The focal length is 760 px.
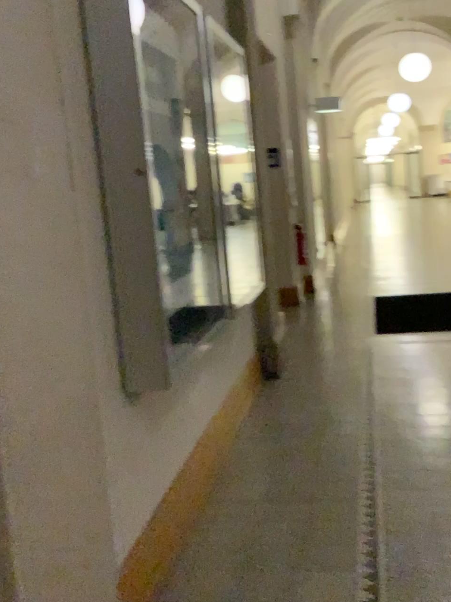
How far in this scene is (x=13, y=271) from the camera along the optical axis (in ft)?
5.33

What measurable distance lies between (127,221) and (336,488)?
164cm

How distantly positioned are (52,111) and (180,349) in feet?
5.60

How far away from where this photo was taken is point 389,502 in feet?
10.5

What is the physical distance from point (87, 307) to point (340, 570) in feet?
4.33

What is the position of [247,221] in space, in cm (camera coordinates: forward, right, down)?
(464, 14, -48)

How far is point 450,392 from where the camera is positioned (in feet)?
15.0

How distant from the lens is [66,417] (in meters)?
1.88

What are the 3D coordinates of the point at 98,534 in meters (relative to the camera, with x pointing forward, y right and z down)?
(2.04, -0.33, 0.61)

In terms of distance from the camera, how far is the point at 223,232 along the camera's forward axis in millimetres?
3774

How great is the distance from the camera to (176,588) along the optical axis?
2.71 m

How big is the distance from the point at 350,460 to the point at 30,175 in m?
2.48

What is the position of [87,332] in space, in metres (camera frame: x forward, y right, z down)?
(2.21, -0.40, 0.09)

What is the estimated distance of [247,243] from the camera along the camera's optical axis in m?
4.60

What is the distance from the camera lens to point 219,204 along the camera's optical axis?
3.69 metres

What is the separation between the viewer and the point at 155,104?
2955mm

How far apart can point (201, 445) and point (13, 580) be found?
2.19 m
